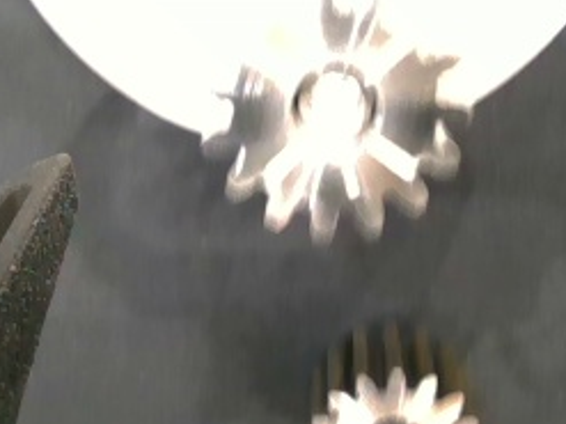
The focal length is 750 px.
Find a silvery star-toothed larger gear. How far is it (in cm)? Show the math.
Location: (333, 115)
Edges: (261, 67), (426, 191)
Size in pixels = √((426 - 261)² + (191 - 67)²) = 206 px
True size ≈ 4.5 cm
Depth = focal length × true size / size in pixels = 750 × 4.5 / 206 = 16.4 cm
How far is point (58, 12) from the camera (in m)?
0.166
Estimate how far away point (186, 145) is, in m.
0.181
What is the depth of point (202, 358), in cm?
20.4
